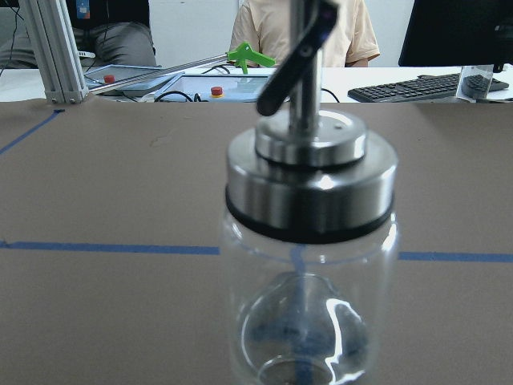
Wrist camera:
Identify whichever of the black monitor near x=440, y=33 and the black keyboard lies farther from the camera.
The black keyboard
